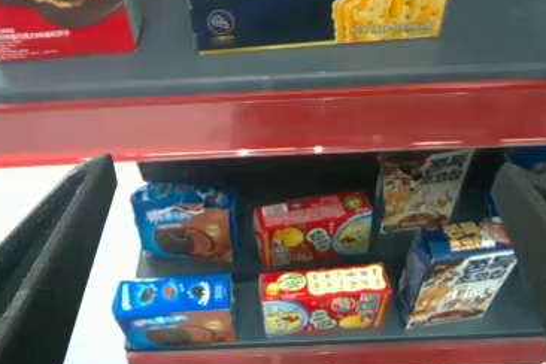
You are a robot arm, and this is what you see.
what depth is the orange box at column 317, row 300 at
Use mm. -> Close to 572 millimeters.
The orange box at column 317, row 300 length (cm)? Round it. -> That's around 15 centimeters.
